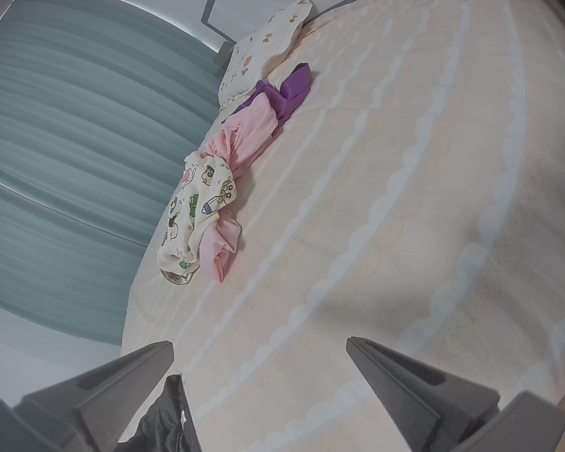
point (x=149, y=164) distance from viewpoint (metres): 1.25
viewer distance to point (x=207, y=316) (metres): 0.26
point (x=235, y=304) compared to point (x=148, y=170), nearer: point (x=235, y=304)
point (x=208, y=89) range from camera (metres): 1.26
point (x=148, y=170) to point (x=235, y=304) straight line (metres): 1.53
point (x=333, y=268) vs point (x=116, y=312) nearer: point (x=333, y=268)
